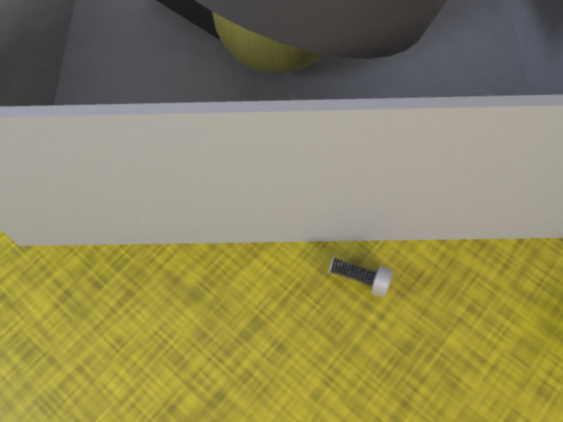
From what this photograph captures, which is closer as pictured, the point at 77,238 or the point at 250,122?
the point at 250,122

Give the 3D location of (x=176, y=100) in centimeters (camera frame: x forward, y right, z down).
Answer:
(36.1, -6.4, -6.8)

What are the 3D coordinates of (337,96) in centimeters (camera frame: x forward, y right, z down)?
(35.8, 3.4, -7.0)

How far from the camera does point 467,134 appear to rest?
22.6 cm

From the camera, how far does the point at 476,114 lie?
0.702 ft

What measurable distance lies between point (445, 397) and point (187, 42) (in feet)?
0.859

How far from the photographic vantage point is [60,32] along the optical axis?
0.374 meters

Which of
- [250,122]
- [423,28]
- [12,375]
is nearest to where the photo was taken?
[250,122]

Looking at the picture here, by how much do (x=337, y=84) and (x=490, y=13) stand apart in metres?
0.116

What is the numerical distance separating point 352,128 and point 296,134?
21 mm

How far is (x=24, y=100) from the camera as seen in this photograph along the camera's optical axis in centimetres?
32.3

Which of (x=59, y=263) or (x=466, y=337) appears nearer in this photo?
(x=466, y=337)

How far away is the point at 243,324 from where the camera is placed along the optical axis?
11.83 inches

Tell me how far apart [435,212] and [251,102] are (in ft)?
0.393

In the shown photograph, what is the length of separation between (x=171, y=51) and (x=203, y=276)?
155mm

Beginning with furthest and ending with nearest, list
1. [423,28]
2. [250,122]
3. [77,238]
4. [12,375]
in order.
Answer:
[77,238] > [12,375] > [423,28] > [250,122]

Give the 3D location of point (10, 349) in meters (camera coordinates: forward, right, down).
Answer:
(0.299, -0.137, 0.071)

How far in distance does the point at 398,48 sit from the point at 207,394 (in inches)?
7.34

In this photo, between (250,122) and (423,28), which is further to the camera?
(423,28)

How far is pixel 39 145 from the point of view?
0.232 metres

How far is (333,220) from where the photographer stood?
0.296 meters

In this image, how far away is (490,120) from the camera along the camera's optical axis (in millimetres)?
218

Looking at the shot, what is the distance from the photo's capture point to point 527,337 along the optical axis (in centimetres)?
29.3
